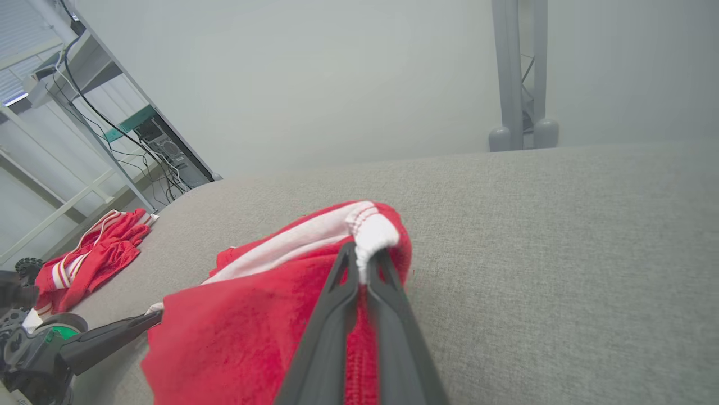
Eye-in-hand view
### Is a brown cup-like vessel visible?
no

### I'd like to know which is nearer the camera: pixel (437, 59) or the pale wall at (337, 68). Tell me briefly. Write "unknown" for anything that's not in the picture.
Pixel (437, 59) is nearer the lens.

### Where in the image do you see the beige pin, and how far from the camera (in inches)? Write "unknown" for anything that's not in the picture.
unknown

